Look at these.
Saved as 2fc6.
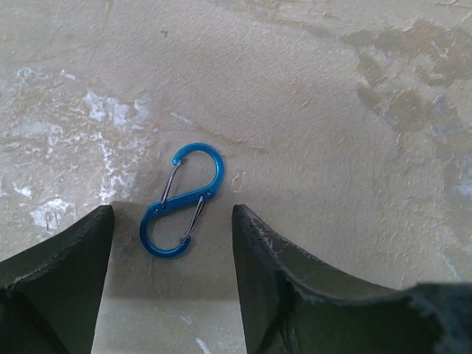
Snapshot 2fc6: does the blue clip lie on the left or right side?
Left.
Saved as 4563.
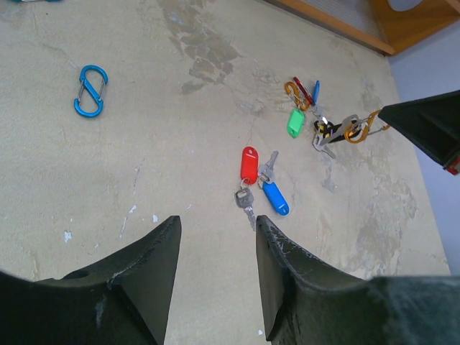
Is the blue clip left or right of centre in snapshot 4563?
Left.
